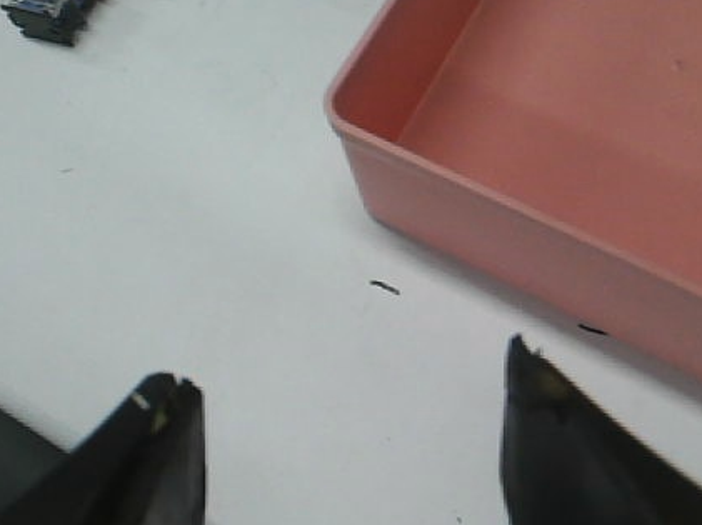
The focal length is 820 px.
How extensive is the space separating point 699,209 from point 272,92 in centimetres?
22.3

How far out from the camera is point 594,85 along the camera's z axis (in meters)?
0.425

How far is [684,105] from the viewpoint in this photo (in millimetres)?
419

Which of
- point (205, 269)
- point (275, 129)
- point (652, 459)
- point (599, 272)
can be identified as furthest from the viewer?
point (275, 129)

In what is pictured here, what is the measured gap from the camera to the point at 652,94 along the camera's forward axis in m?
0.422

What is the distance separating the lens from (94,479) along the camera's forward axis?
85 millimetres

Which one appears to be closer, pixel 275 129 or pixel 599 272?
pixel 599 272

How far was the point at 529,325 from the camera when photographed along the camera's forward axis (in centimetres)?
38.6

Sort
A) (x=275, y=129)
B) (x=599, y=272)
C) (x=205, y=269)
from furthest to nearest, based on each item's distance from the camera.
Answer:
(x=275, y=129), (x=205, y=269), (x=599, y=272)

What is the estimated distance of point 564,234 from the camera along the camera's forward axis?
295mm

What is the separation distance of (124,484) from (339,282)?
1.028 feet

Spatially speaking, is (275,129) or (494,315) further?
(275,129)

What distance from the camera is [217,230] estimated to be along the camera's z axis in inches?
16.15

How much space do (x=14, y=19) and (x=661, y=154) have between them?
34.9cm

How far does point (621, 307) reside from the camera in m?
0.336

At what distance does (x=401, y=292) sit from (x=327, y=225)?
50mm

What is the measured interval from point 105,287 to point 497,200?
8.04 inches

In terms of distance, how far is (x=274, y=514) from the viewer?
1.190 feet

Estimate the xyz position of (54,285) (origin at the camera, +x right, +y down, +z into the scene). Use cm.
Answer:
(-14.6, 1.1, 40.3)

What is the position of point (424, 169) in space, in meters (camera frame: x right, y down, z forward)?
(0.028, -0.035, 0.307)

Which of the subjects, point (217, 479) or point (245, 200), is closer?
point (217, 479)

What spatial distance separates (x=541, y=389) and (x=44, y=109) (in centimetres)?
39.8

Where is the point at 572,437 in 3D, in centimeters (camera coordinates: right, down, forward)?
(2.4, 1.9, 9.1)
